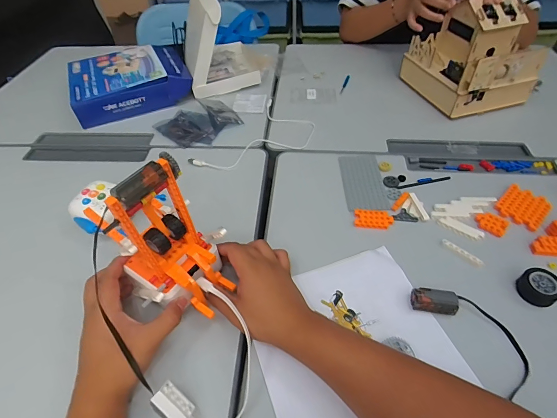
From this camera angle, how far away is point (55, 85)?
90.8 cm

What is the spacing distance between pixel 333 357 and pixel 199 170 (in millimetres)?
387

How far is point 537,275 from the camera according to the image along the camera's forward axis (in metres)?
0.414

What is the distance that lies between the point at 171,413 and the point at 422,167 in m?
0.515

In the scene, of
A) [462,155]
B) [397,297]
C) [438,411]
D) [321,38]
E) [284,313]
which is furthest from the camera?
[321,38]

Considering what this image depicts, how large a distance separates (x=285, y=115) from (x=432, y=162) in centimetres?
30.2

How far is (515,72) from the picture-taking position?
0.643 meters

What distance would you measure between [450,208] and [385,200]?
93 mm

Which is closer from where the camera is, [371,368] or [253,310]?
[371,368]

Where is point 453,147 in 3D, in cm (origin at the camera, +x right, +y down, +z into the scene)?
(31.8, -11.2, 62.1)

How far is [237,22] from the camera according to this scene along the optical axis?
109.5 centimetres

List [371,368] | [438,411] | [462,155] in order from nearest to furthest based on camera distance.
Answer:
1. [438,411]
2. [371,368]
3. [462,155]

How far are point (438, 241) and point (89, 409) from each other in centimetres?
45.1

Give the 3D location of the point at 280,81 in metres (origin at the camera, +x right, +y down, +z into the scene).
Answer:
(0.004, -0.306, 0.810)

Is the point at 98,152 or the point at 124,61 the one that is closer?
the point at 98,152

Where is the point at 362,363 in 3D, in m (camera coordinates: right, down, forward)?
(0.077, 0.142, 0.311)

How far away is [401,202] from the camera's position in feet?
1.699

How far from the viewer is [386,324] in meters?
0.399

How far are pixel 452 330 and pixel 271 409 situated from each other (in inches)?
8.78

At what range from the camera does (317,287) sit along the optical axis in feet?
1.423

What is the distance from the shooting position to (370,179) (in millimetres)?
561

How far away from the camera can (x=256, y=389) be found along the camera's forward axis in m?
0.358
